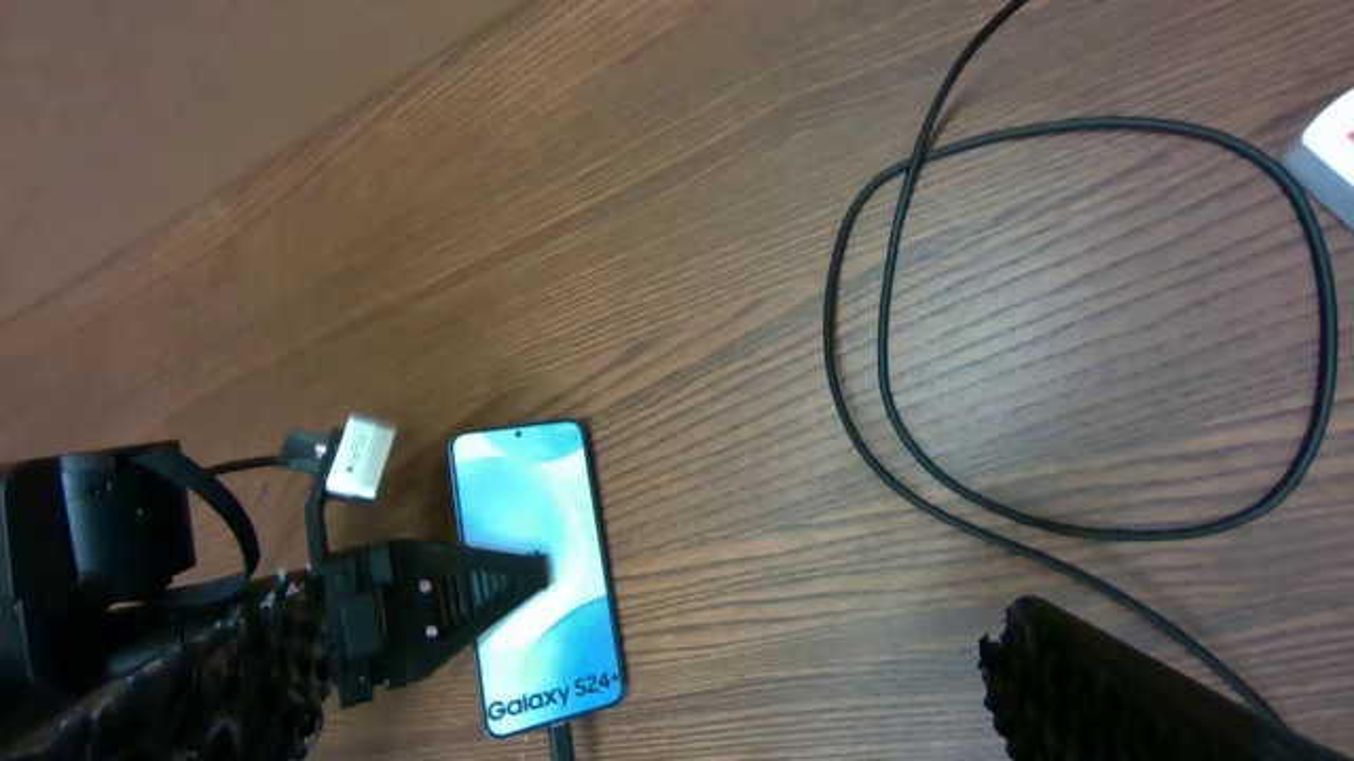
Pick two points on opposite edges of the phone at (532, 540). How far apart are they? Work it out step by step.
Real size ≈ 15.5 cm
Endpoints: (517, 428), (557, 721)
Size in the image = √((557 - 517)² + (721 - 428)²) = 296 px
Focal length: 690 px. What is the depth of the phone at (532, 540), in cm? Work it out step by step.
Depth = focal length × real size / size in the image = 690 × 15.5 / 296 = 36.1 cm
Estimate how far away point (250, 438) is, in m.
0.528
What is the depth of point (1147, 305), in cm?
30.0
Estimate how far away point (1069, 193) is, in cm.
31.7
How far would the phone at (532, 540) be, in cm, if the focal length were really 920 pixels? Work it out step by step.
Depth = focal length × real size / size in the image = 920 × 15.5 / 296 = 48.2 cm
